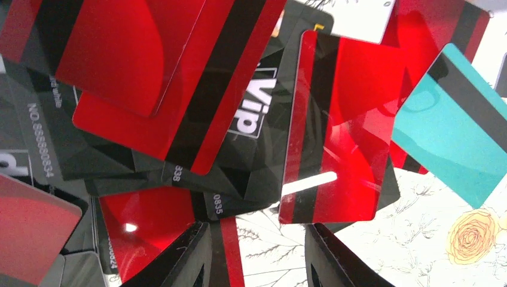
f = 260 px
Q: Dragging the teal card seen at (449, 131) to the right in the image: toward the centre or away from the centre?
A: away from the centre
Q: Scanning the image from left to right, is the teal card seen at (449, 131) passed before the red card seen at (349, 69)?
A: no
Q: Trimming the image upward from its lower edge, which of the red card seen at (349, 69) or the teal card seen at (449, 131) is the first to be trimmed off?
A: the teal card
Q: If fog creeps into the image from the bottom edge, which of the red card seen at (349, 69) or the teal card seen at (449, 131) is swallowed first?
A: the teal card
